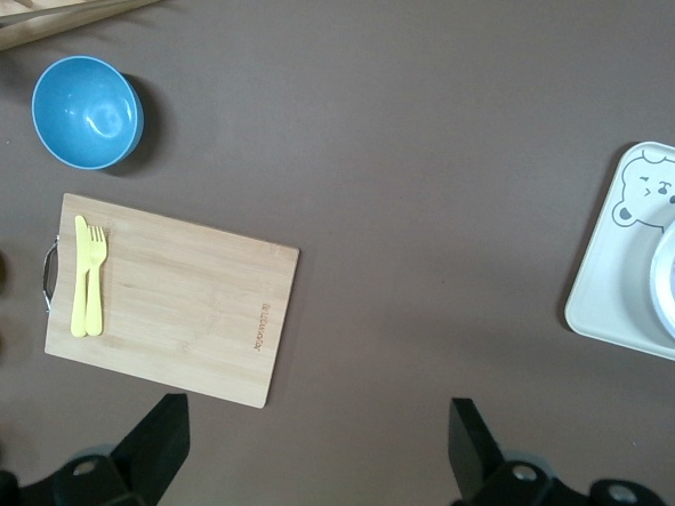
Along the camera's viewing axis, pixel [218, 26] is 57.8cm out.
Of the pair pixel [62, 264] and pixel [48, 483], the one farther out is pixel [62, 264].
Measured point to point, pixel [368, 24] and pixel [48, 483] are 58.6cm apart.
